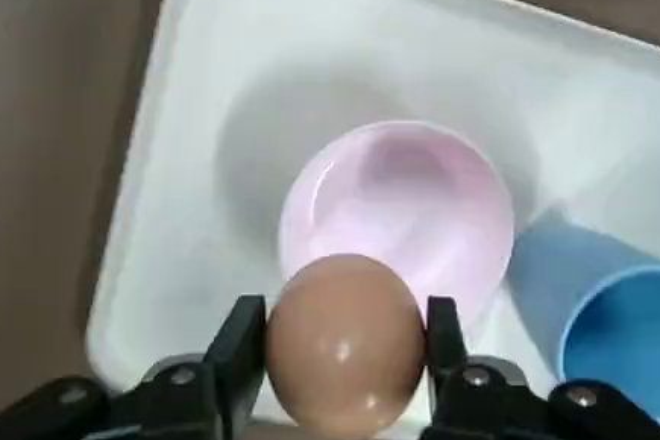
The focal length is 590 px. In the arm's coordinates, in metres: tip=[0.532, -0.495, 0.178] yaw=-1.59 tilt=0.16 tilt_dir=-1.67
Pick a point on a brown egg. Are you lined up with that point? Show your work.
Brown egg: at (345, 346)
Going straight down, the gripper lands at: (349, 334)
Gap right in the image ≈ -0.003 m
Gap up in the image ≈ 0.009 m, ignoring height (the point only appears below the landing spot because of the viewpoint)
Image right, in the arm's axes = (cos(yaw), sin(yaw)) = (cos(-1.59), sin(-1.59)) = (-0.019, -1.000)
Image up, in the arm's axes = (-sin(yaw), cos(yaw)) = (1.000, -0.019)
Move = gap right × image right + gap up × image up = -0.003 × (-0.019, -1.000) + 0.009 × (1.000, -0.019) = (0.009, 0.003) m
Target = tip + move = (0.532, -0.495) + (0.009, 0.003) = (0.541, -0.492) m
Length of the move = √(0.009² + 0.003²) = 0.009 m
Lined up (within 0.02 m)? 0.009 < 0.02, so yes
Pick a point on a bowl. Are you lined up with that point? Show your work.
Bowl: at (399, 204)
Going straight down, the gripper lands at: (349, 334)
Gap right in the image ≈ 0.042 m
Gap up in the image ≈ -0.007 m, ignoring height (the point only appears above the landing spot because of the viewpoint)
Image right, in the arm's axes = (cos(yaw), sin(yaw)) = (cos(-1.59), sin(-1.59)) = (-0.019, -1.000)
Image up, in the arm's axes = (-sin(yaw), cos(yaw)) = (1.000, -0.019)
Move = gap right × image right + gap up × image up = 0.042 × (-0.019, -1.000) + (-0.007) × (1.000, -0.019) = (-0.008, -0.042) m
Target = tip + move = (0.532, -0.495) + (-0.008, -0.042) = (0.524, -0.537) m
Length of the move = √((-0.008)² + (-0.042)²) = 0.043 m
Lined up (within 0.02 m)? 0.043 ≥ 0.02, so no
